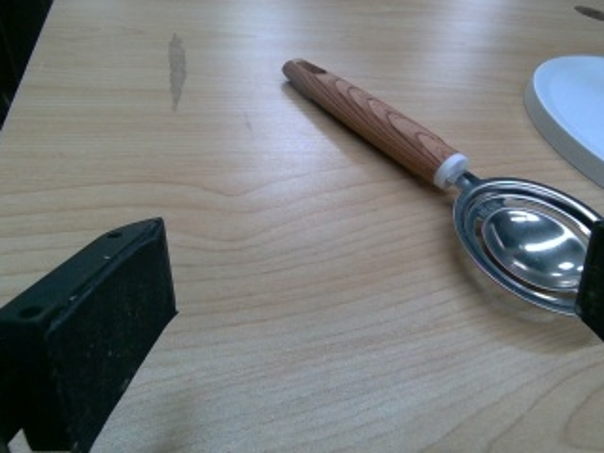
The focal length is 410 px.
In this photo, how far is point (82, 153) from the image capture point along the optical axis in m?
0.178

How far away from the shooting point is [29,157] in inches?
6.81

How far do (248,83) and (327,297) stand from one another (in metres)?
0.147

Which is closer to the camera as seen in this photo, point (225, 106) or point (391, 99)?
point (225, 106)

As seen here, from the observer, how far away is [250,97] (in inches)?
8.88

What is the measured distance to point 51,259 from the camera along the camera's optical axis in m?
0.140

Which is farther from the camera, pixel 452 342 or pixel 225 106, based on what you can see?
pixel 225 106

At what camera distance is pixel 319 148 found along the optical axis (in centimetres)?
20.0

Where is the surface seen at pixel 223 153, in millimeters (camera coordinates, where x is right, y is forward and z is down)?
(-35, 189, -33)

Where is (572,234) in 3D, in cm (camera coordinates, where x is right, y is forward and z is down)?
(10.7, 15.3, 0.3)

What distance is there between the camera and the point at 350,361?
4.92 inches

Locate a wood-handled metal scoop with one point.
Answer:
(459, 189)

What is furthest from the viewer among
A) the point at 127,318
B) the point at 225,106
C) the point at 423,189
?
the point at 225,106

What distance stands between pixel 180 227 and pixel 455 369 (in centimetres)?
10.8

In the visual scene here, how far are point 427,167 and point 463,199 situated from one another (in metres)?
0.023

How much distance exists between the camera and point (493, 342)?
0.134 meters

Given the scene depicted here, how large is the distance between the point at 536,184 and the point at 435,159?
47 mm

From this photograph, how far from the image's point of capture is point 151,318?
0.084 metres
